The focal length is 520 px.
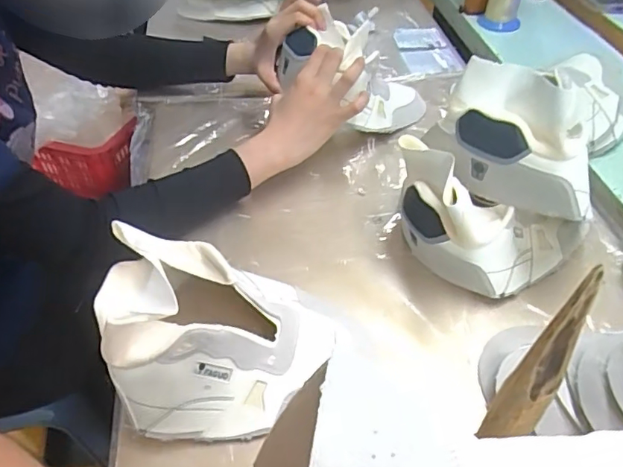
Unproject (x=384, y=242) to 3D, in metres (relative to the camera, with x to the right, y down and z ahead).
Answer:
(0.081, 0.010, 0.577)

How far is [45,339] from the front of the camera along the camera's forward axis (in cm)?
62.5

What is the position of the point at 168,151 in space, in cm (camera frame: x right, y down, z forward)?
(-19.2, -11.0, 70.4)

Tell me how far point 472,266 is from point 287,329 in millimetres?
186

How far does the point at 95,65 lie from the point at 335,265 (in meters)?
0.475

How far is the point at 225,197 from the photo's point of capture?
607mm

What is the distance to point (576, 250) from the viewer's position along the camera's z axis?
1.834 feet

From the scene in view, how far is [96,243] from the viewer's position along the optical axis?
508 millimetres

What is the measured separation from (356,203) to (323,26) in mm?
234

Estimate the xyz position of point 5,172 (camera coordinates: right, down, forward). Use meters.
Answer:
(-0.256, -0.051, 0.441)

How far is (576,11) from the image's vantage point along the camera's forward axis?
2.947 feet

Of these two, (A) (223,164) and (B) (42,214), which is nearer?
(B) (42,214)

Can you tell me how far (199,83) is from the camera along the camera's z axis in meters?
0.780

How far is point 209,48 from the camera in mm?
758

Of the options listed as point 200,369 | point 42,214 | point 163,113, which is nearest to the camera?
point 200,369

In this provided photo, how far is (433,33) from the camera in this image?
914mm

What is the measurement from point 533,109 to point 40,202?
449mm

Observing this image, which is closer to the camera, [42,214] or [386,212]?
[42,214]

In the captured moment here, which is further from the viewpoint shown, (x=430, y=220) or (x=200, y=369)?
(x=430, y=220)

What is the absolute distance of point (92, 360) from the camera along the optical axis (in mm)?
666

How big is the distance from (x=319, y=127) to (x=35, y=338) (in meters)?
0.414

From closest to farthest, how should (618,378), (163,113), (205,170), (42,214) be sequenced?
(618,378) < (42,214) < (205,170) < (163,113)

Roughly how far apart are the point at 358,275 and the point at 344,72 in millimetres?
242
